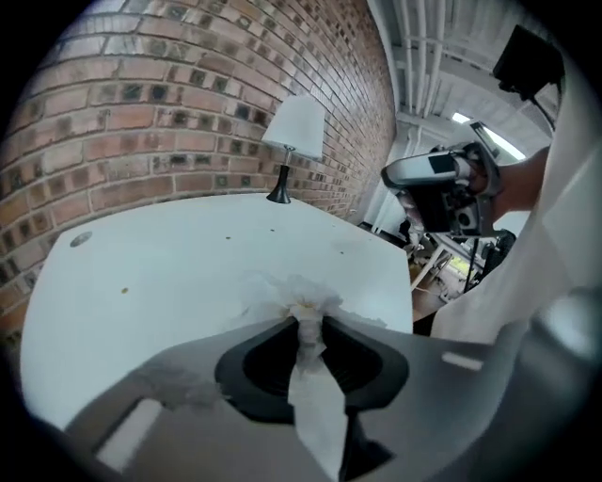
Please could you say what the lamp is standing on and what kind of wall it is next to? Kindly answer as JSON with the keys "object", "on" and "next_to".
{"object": "lamp", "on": "white table", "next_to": "brick wall"}

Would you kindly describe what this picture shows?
A wide-angle view from a gripper shows its dark jaws holding a crumpled white tissue-like material over a white table with a few small crumbs or specks, with a lamp by a brick wall and a hand holding another device on the right.

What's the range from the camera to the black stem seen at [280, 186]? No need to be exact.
0.51 metres

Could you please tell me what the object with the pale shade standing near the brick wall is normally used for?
It is a lamp, which is normally used to give light.

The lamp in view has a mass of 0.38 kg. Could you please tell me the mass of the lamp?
The lamp has a mass of 0.38 kg.

